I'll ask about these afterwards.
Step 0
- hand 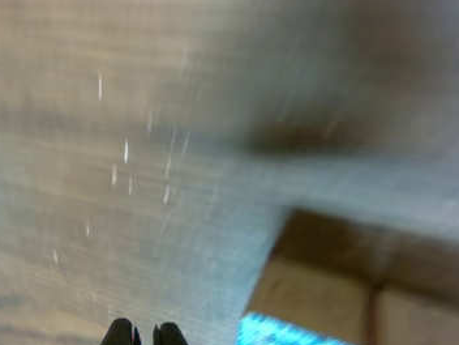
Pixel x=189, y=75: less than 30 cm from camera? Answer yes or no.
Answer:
yes
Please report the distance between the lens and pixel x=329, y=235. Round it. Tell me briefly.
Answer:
13 cm.
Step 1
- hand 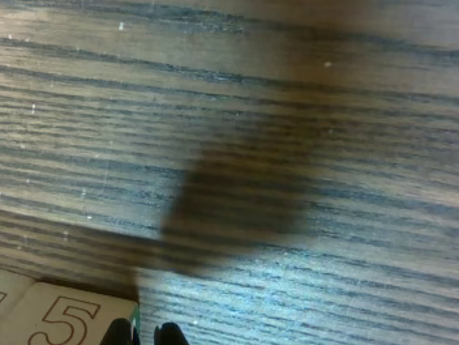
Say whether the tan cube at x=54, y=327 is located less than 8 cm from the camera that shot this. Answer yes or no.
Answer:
no
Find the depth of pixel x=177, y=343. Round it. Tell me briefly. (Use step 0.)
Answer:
Its depth is about 8 cm.
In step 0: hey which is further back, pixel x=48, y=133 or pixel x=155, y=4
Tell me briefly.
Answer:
Pixel x=48, y=133 is further away.
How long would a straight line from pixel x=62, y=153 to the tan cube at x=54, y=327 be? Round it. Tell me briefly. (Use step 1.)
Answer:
It's about 4 cm.
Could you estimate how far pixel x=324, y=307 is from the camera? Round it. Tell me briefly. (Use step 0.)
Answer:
12 cm or so.
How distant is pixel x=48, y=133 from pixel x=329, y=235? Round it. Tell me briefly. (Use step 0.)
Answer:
It comes to 10 cm.
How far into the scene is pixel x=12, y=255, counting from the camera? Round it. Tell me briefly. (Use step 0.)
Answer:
Roughly 18 cm from the viewpoint.
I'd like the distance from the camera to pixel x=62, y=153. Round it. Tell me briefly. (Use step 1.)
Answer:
Roughly 10 cm from the viewpoint.
